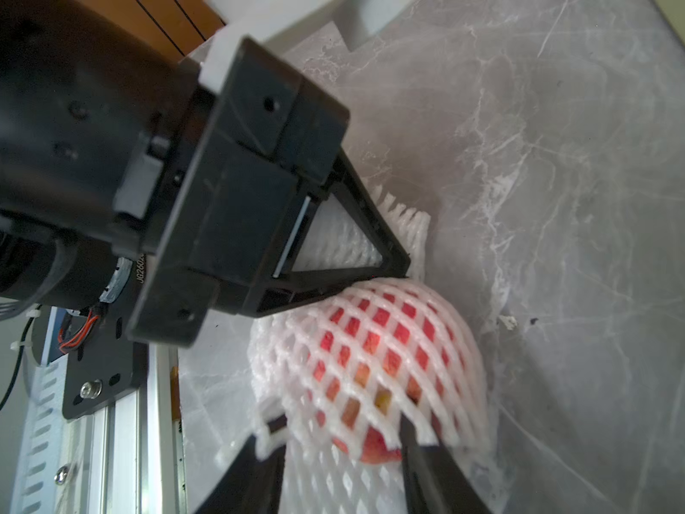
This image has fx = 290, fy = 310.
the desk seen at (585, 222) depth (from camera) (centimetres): 14.1
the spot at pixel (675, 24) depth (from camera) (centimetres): 15.1
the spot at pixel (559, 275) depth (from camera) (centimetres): 13.8
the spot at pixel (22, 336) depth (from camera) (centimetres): 26.8
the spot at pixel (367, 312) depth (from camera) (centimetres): 11.4
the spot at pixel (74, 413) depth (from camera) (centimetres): 20.8
